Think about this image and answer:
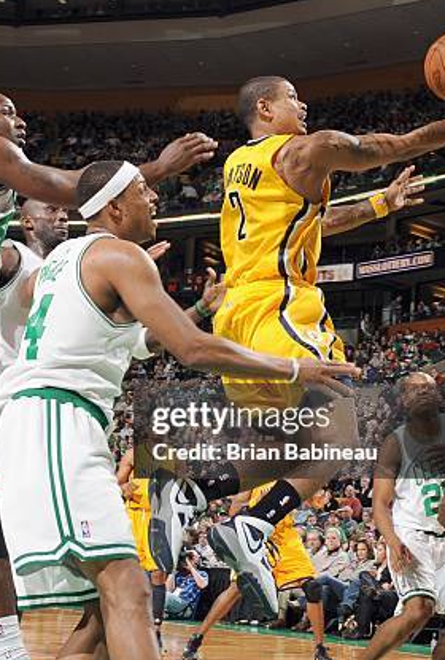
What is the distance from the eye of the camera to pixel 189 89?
31292mm

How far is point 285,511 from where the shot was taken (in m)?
5.53

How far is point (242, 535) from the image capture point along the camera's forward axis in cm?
542

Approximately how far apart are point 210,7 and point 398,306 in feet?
26.2

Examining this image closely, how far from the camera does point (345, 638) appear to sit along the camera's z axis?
12.3 metres

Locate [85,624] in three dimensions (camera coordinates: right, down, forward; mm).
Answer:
(-426, 908, 3888)

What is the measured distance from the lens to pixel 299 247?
5.59 meters

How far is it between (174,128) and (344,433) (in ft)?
79.6

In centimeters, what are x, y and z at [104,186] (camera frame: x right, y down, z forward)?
(-39, -47, 409)

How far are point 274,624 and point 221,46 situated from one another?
17277 mm

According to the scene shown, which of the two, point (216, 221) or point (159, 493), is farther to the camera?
point (216, 221)

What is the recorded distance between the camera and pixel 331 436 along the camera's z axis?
6.26 metres

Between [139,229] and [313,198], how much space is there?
1556 mm

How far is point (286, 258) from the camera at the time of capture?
18.3 ft

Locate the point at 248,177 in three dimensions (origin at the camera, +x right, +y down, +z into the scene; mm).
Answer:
(118, -686, 5565)

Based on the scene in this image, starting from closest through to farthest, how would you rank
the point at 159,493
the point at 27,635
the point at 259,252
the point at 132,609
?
the point at 132,609, the point at 259,252, the point at 159,493, the point at 27,635

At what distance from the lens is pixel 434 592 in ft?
21.8

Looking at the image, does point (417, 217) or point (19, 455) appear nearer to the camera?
point (19, 455)

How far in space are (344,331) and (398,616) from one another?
22704 mm

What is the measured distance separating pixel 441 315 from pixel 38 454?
23.7 m

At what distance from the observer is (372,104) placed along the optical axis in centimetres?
2895

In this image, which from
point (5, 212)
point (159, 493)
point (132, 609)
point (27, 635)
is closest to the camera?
point (132, 609)
